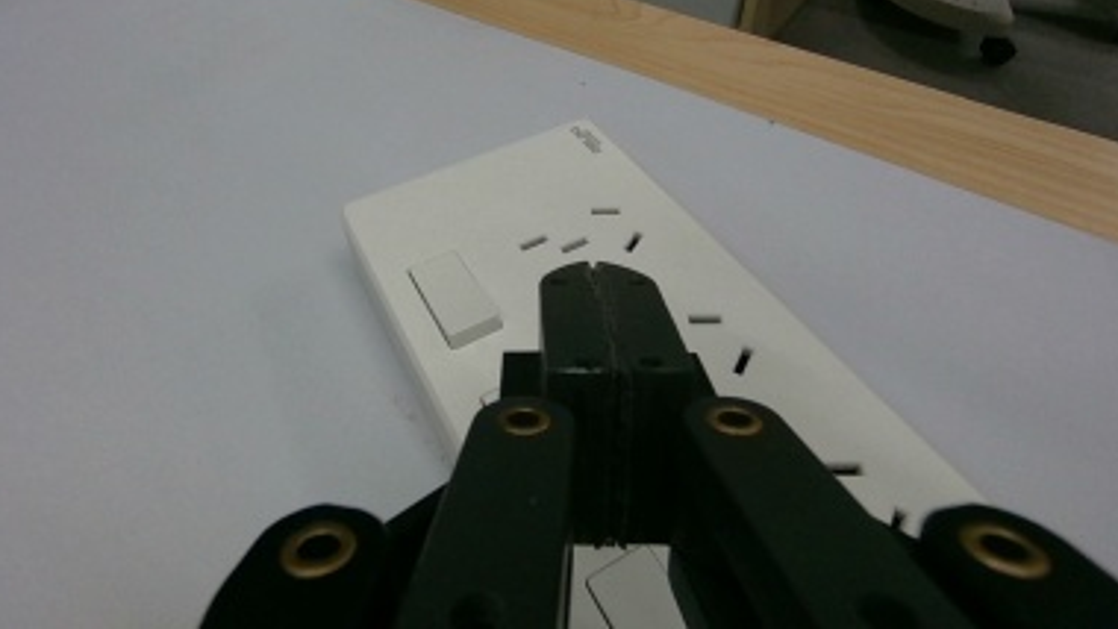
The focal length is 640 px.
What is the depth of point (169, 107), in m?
0.265
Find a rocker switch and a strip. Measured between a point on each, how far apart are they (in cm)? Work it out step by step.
Rocker switch: pixel (451, 295), depth ≈ 15.9 cm
Strip: pixel (504, 236), depth ≈ 17.4 cm
Gap in the image plane ≈ 2.0 cm
Depth gap = 17.4 - 15.9 = 1.5 cm
Distance = sqrt(gap in the image plane^2 + depth gap^2) = sqrt(2.0^2 + 1.5^2) = 2.5 cm
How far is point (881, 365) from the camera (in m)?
0.172
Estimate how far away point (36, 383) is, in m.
0.176
